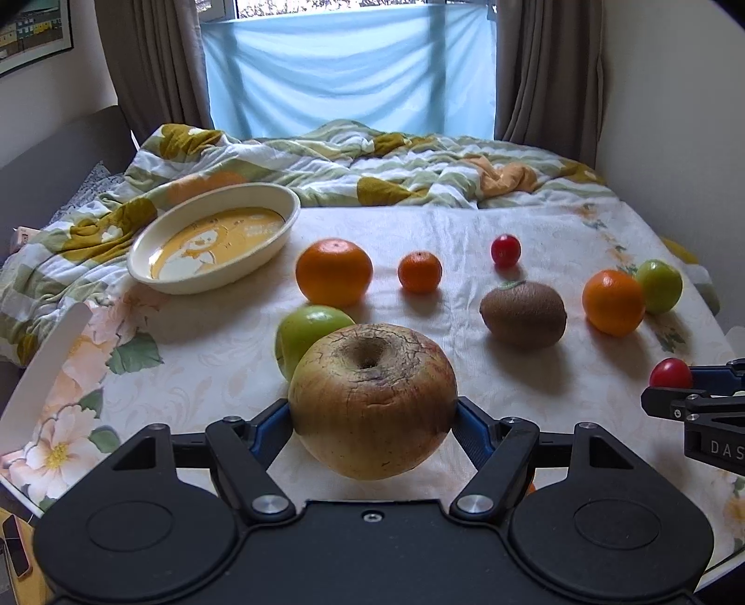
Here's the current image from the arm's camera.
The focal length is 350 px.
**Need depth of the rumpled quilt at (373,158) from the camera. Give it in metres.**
1.025

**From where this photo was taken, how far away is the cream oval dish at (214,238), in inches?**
13.9

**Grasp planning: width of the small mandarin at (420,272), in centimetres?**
3.5

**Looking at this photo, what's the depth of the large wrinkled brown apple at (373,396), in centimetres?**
11.5

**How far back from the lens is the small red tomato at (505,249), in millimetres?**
287

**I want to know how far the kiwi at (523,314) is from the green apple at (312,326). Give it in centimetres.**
13.5

